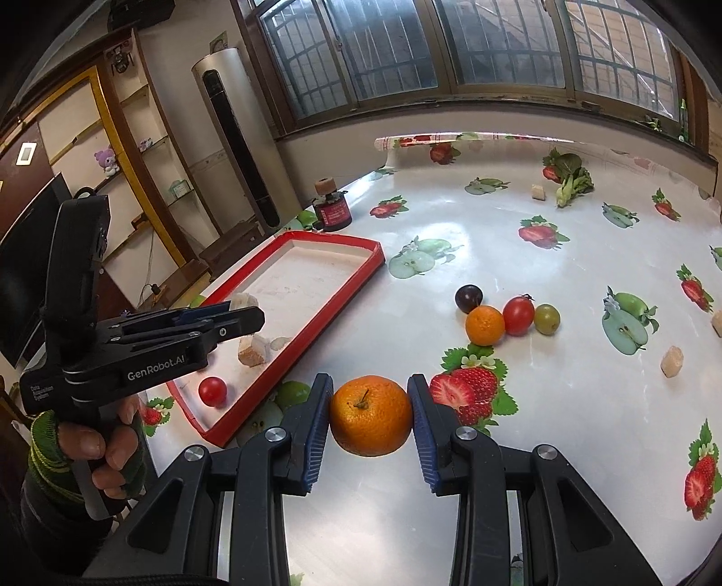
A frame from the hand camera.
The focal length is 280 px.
Does the camera see the red tomato at [212, 391] from a shorter distance than the point at [316, 186]?
yep
Give me the depth of the point at [603, 307]. Write numbers in words.
twenty-one centimetres
What's the distance from my viewpoint to the point at [454, 451]? Write numbers in words.
seven centimetres
What is the Euclidean distance between the point at [603, 307] and the red tomato at [212, 391]? Write numbers in words.
forty-one centimetres
What is the range offset of the point at [244, 134] behind the point at [600, 350]? Write numbers in words.
one hundred twenty-nine centimetres
Give the depth of the point at [252, 406] relative to the camera. Write numbers in words.
twenty-three centimetres
